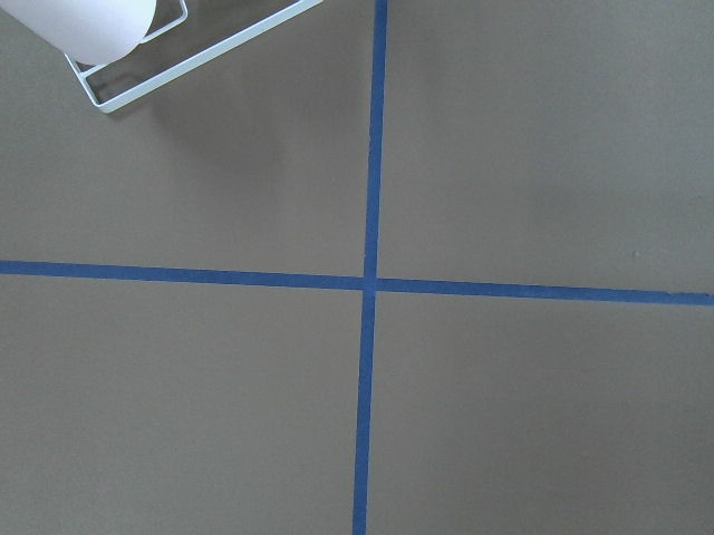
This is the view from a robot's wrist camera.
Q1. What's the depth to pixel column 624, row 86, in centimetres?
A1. 40.7

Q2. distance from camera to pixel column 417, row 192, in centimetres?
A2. 39.6

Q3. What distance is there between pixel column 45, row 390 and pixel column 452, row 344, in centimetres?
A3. 30.2

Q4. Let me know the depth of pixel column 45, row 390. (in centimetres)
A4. 37.8

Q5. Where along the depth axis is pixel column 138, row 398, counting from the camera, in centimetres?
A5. 38.1

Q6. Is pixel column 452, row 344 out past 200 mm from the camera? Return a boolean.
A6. True

